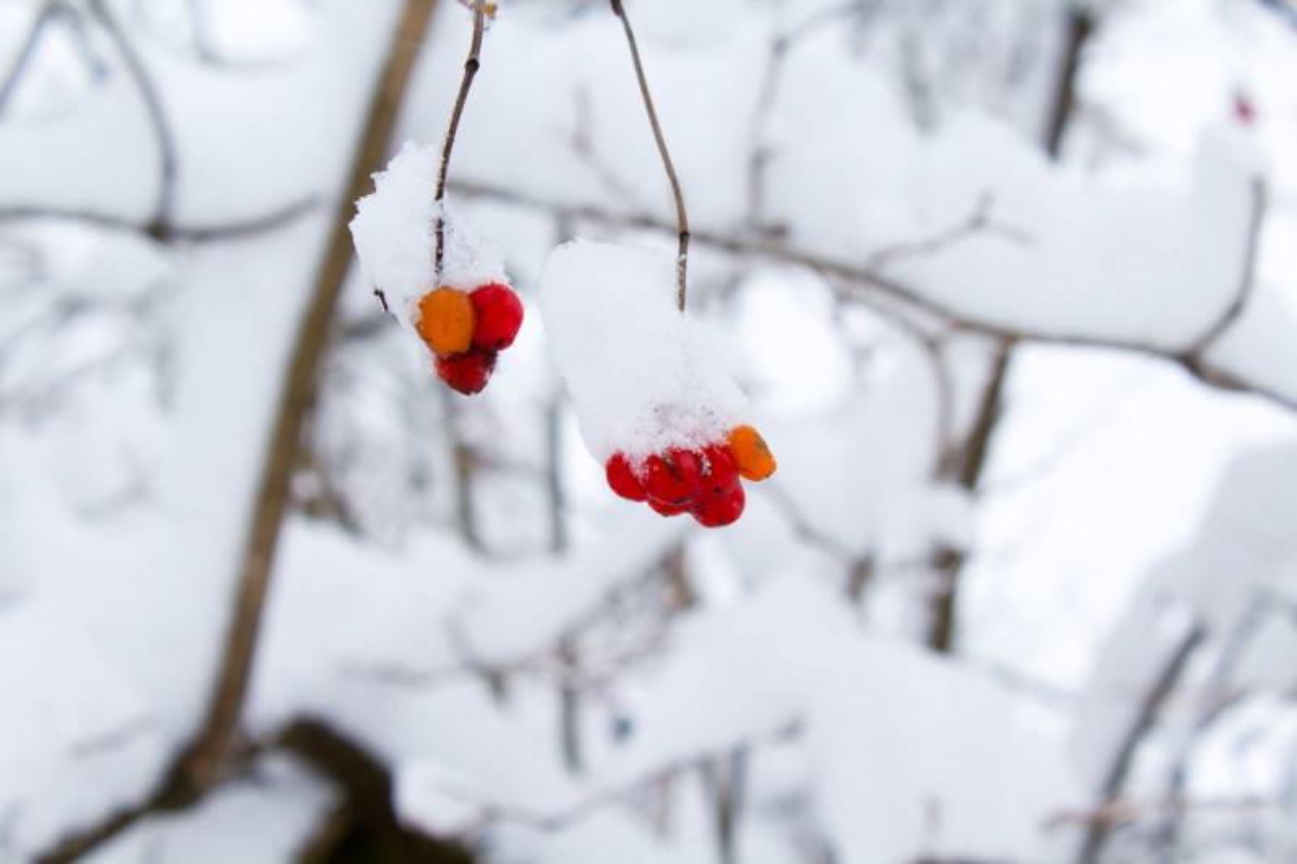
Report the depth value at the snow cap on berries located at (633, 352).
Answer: about 14.2 centimeters
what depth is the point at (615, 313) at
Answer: about 14.5 centimeters
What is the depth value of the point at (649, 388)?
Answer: about 14.2 centimeters
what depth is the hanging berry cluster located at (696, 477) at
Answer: about 14.6 centimeters
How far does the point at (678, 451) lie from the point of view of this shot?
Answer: about 14.5 centimeters
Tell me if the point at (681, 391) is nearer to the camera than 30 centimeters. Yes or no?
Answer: yes
